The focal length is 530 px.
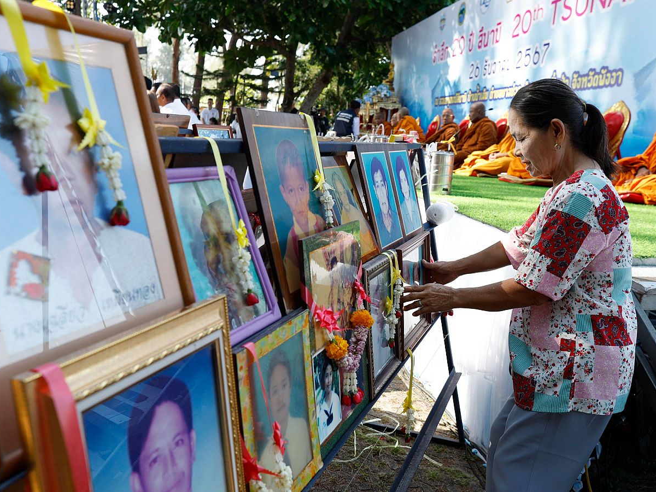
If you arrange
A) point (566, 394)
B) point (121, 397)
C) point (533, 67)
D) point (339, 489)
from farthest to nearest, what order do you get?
point (533, 67) > point (339, 489) > point (566, 394) > point (121, 397)

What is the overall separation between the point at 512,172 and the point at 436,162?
2718 millimetres

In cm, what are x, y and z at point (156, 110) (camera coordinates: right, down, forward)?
(-103, -81, 316)

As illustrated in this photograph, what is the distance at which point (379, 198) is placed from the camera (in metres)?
1.90

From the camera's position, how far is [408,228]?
7.20 feet

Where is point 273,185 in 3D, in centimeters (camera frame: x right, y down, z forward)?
(-12, -14, 119)

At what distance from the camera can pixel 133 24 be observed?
9861mm

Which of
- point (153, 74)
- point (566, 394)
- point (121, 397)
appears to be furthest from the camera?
point (153, 74)

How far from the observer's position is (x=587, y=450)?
1.59m

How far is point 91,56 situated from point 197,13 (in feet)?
33.2

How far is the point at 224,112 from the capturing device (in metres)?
21.5

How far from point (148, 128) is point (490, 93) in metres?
10.4

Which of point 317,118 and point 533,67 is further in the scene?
point 317,118

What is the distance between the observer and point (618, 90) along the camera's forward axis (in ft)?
23.3

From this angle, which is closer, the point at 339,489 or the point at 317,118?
the point at 339,489

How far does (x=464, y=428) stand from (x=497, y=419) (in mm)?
1184

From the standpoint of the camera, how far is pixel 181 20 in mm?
9702

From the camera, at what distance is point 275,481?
961mm

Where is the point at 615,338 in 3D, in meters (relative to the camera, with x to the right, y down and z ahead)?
(0.81, 0.26, 1.49)

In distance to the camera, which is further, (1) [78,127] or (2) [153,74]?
(2) [153,74]

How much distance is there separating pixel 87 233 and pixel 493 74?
34.1ft

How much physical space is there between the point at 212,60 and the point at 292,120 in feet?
161

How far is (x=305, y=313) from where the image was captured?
110 centimetres
